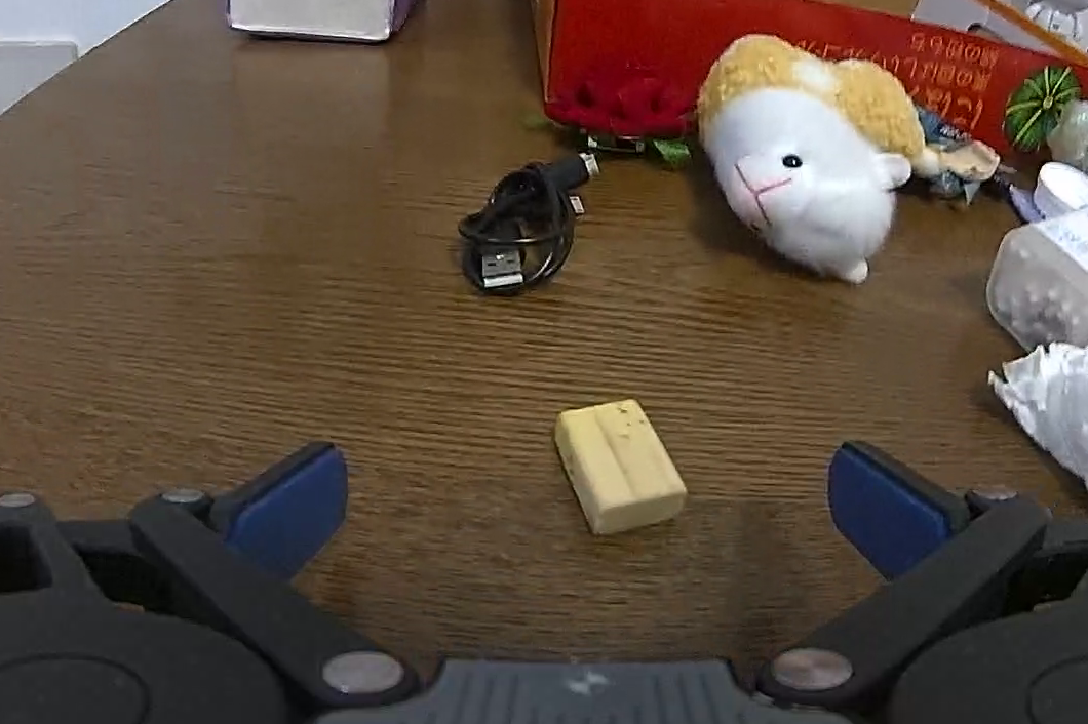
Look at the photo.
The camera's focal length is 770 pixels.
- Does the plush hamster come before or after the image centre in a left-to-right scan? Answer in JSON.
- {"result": "after"}
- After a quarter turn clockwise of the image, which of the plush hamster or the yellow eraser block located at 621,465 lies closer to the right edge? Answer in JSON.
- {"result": "the plush hamster"}
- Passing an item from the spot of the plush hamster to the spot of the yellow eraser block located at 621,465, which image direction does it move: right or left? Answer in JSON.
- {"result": "left"}
